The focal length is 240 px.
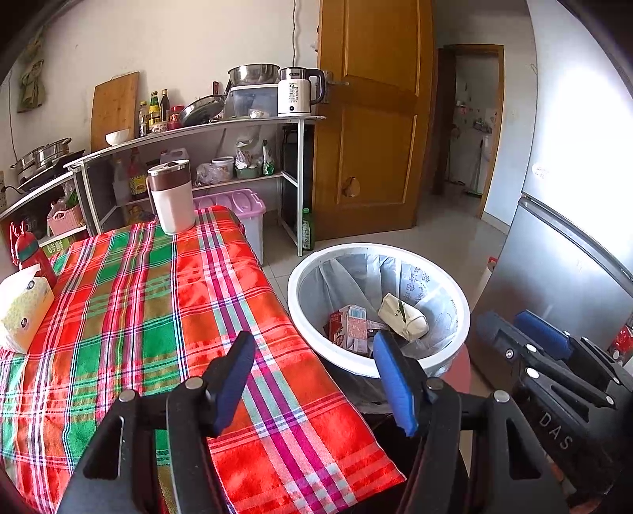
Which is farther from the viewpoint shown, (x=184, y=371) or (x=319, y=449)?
(x=184, y=371)

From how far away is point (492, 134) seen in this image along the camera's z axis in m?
2.337

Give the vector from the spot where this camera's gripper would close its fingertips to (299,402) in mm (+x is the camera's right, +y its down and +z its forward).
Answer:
(-11, 75, 54)

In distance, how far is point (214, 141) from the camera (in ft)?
3.843

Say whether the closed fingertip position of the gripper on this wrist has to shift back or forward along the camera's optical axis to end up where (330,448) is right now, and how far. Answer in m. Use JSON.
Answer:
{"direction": "forward", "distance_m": 0.020}

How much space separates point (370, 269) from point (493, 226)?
237.0cm

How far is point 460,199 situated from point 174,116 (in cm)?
304.8

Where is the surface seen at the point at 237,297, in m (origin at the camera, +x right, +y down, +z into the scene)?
(-0.092, 0.032, 0.289)

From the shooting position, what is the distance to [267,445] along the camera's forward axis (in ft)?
0.495

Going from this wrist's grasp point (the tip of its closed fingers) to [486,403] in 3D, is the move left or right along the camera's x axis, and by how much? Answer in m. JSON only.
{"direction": "right", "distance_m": 0.062}

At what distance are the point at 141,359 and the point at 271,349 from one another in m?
0.144

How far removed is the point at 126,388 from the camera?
0.550 ft

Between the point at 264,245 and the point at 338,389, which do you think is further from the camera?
the point at 264,245

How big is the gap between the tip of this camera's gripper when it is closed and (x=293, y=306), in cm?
14.6

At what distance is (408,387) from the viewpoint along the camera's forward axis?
0.239ft

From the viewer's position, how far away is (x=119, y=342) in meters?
0.210

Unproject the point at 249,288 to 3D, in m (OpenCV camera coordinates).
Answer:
(-0.079, 0.021, 0.300)

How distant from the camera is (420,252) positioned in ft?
4.616

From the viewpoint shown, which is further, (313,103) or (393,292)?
(313,103)

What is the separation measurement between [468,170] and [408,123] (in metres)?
2.280

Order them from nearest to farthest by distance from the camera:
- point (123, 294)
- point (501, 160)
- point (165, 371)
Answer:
point (165, 371) < point (123, 294) < point (501, 160)

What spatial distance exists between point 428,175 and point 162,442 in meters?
2.986

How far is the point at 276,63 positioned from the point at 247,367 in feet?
5.119

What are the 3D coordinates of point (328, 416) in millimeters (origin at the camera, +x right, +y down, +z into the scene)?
(13, 118, 175)

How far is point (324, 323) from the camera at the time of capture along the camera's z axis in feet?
1.238

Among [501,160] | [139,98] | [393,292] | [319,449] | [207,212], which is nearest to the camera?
[319,449]

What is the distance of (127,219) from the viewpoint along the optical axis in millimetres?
1085
